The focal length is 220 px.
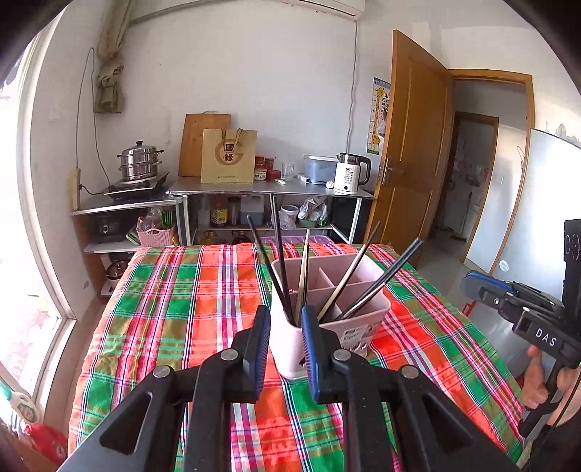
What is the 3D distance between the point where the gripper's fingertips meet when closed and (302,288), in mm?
131

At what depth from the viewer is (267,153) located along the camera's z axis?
1.45 metres

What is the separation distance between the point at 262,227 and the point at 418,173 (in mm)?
1228

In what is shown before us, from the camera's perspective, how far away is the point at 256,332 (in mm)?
97

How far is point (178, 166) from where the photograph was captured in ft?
4.32

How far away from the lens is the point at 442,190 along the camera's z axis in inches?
104.04

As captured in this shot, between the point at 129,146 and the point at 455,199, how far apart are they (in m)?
4.24

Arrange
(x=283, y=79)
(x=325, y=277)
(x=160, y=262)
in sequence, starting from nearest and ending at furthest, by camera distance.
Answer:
1. (x=325, y=277)
2. (x=160, y=262)
3. (x=283, y=79)

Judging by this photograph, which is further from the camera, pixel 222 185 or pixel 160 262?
pixel 222 185

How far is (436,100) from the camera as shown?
109.7 cm

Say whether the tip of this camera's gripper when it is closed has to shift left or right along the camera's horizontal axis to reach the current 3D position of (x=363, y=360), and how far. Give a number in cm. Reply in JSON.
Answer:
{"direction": "right", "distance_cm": 2.9}

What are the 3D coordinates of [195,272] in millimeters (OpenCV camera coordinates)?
(-208, 41, 471)

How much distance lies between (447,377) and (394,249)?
5.031 feet

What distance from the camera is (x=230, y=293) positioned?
425 mm

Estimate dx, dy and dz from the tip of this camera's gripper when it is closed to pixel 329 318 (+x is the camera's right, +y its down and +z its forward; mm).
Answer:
(55, 51, 152)

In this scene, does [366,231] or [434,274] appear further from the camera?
[434,274]

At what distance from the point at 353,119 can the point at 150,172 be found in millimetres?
1480

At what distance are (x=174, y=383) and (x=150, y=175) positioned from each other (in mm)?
1329

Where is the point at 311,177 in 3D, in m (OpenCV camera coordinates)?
(0.159, -0.516, 1.425)

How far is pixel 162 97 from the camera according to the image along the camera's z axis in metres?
1.04

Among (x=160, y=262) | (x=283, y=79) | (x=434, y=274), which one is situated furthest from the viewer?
(x=434, y=274)

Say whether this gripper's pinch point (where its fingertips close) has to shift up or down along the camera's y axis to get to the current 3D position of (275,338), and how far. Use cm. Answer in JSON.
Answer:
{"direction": "down", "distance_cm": 8.4}

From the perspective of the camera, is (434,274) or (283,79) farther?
(434,274)

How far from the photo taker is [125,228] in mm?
1076

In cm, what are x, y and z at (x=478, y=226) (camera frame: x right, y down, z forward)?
(240.3, -34.7, 202.9)

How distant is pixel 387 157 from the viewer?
120.2 cm

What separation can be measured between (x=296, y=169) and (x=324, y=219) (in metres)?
0.43
